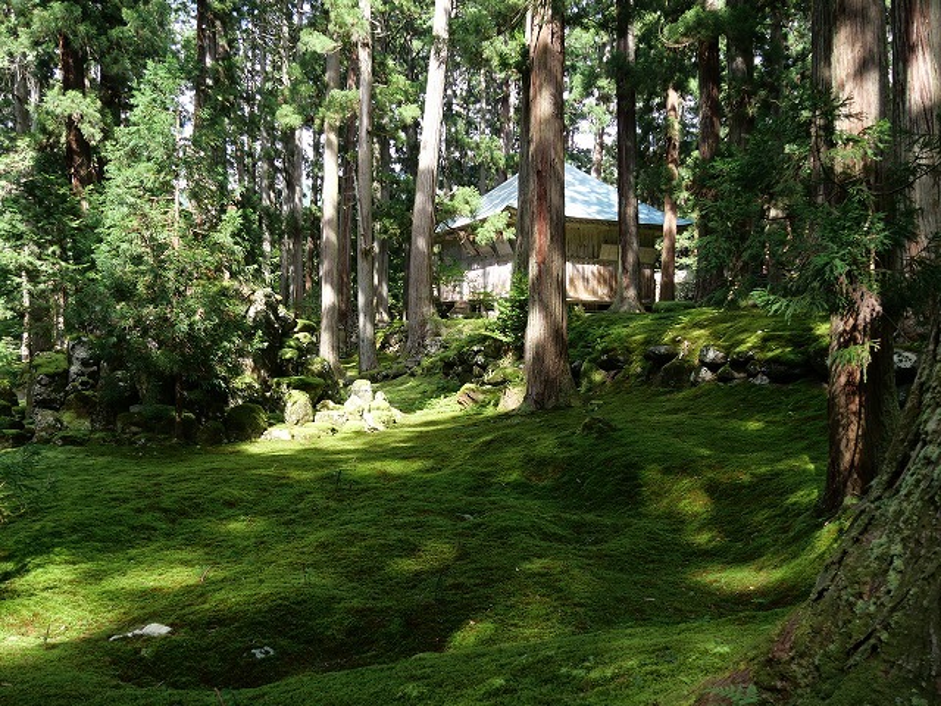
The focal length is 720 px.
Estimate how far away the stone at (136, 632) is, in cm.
425.8
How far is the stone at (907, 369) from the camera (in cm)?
738.7
